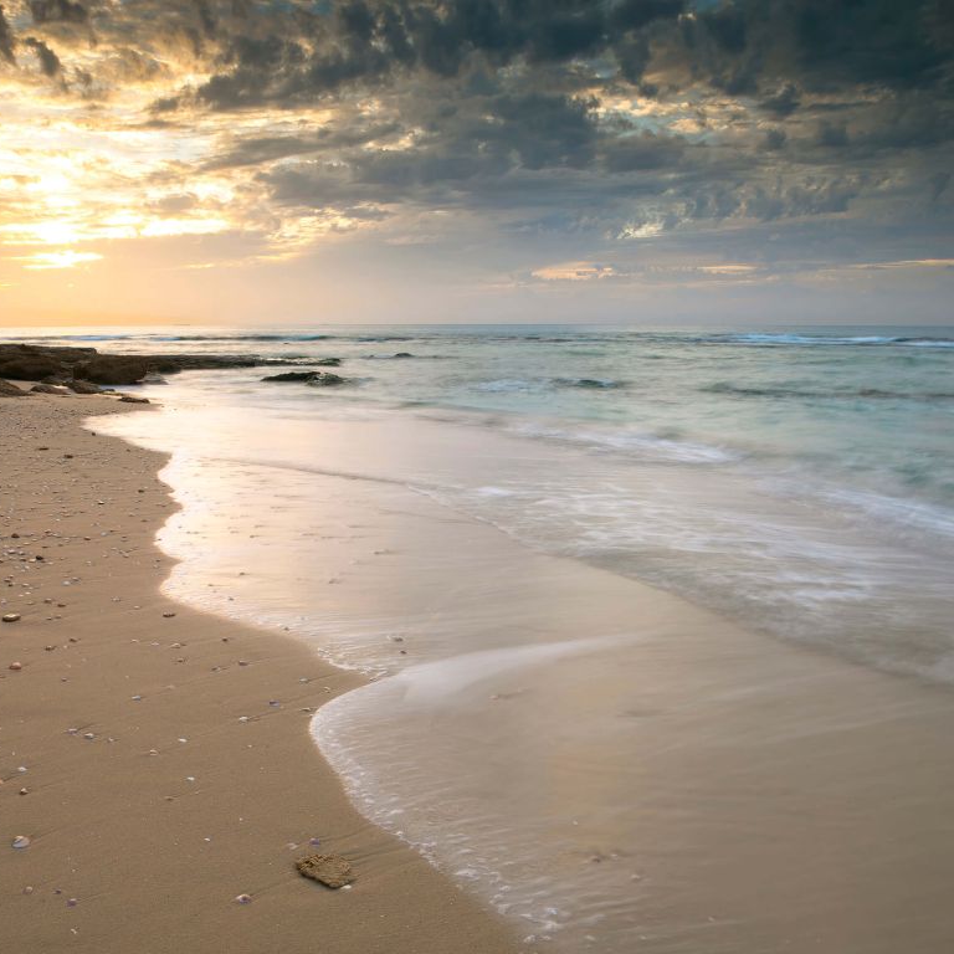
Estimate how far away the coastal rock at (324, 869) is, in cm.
233.8
